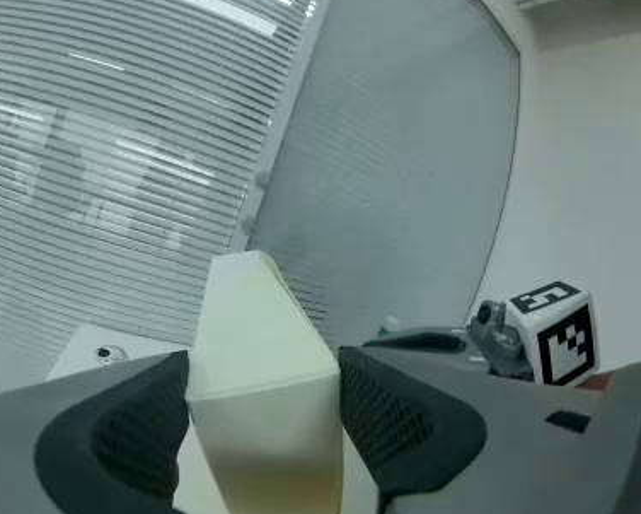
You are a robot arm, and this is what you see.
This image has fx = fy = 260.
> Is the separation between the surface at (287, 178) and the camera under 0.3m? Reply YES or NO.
NO
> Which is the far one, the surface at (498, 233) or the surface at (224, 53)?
surface at (498, 233)
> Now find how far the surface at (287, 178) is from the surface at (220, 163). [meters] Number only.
0.163
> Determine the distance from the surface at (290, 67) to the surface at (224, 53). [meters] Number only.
0.163
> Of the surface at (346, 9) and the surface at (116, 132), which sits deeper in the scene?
surface at (346, 9)
